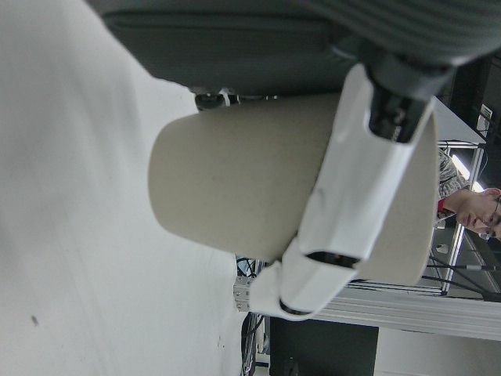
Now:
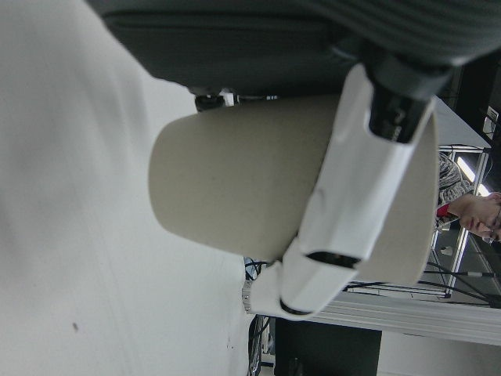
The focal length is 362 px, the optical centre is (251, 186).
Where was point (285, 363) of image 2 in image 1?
[280, 362]
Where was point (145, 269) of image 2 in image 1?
[122, 260]
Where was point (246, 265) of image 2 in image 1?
[237, 260]
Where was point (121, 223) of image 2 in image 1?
[92, 208]
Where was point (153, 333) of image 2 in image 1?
[132, 330]
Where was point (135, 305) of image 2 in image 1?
[110, 299]
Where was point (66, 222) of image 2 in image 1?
[21, 202]
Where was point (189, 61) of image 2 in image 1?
on the gripper
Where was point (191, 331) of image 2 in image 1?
[177, 329]
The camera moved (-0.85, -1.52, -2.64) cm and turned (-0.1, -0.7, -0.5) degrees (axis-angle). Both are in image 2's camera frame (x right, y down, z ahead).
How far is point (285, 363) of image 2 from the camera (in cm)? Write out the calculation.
In image 1: (280, 362)
Lens distortion: small
With the camera's turn undone = (280, 362) rotated by (0.1, 0.7, 0.5) degrees = (283, 362)
Shift in x = 283 - 285 = -2 px, too small to triangulate
Depth by eye ~ 119.7 cm
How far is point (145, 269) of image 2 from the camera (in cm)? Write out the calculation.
In image 1: (122, 260)
Lens distortion: small
With the camera's turn undone = (122, 260) rotated by (0.1, 0.7, 0.5) degrees = (126, 258)
Shift in x = 126 - 145 = -19 px
Pixels from centre = 126 - 251 = -125 px
Depth = (focal length * move right - pixels from centre * move ahead) / shift = (362 * (-0.85) - (-125) * (-2.64)) / (-19) = (-307.7 - 330) / (-19) = -637.7 / (-19) = 33.6 cm
